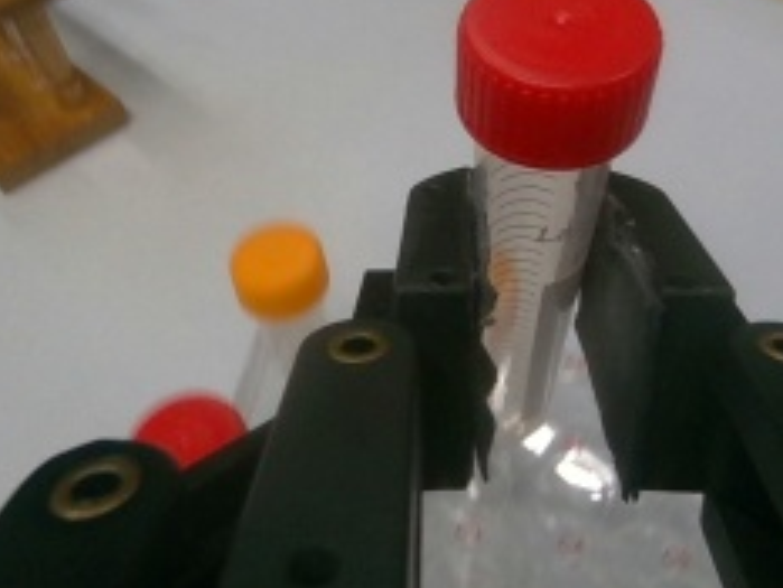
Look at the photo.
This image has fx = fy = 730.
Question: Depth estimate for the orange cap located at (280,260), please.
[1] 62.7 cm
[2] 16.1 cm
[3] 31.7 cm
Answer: [2]

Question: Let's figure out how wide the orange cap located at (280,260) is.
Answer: 2.0 cm

